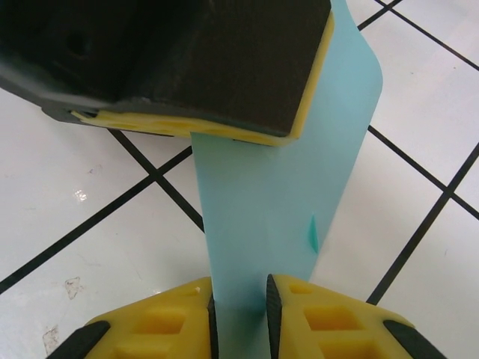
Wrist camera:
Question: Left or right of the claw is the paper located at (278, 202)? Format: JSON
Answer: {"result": "right"}

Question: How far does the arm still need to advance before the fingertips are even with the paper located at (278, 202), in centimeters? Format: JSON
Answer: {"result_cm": 4.3}

